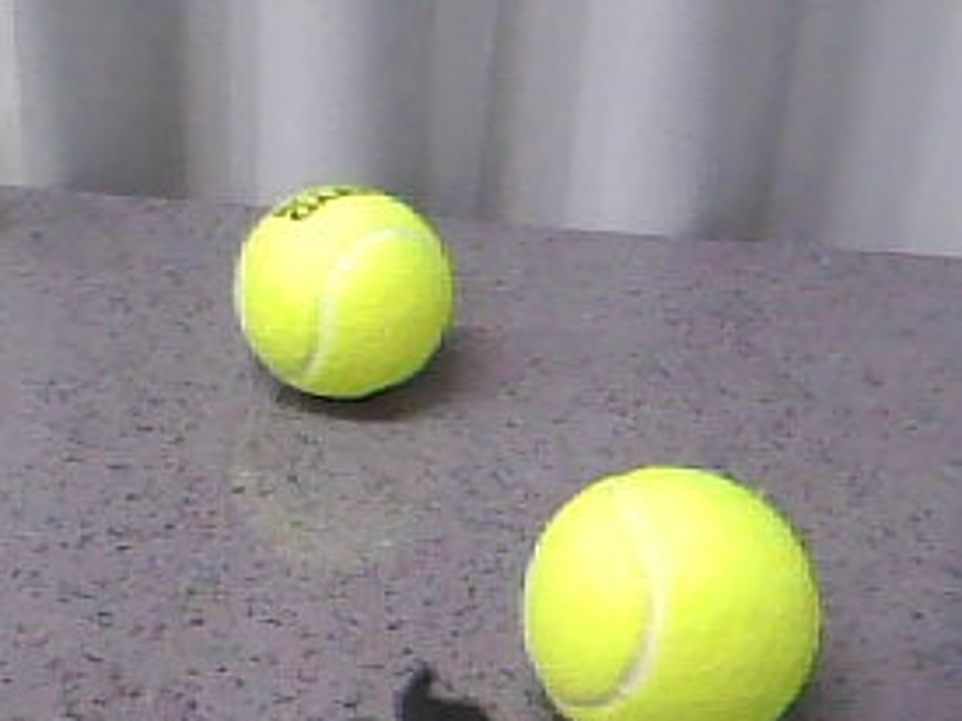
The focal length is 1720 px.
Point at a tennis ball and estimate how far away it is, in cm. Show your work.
Location: (669, 582)
Opposite edges: (522, 612), (820, 612)
Apparent span = 820 − 522 = 298 px
Real span ≈ 6.6 cm
Distance = focal length × real span ÷ apparent span = 1720 × 6.6 ÷ 298 = 38.1 cm
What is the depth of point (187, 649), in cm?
42.7
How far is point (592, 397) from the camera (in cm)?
55.4
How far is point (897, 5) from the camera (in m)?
0.655
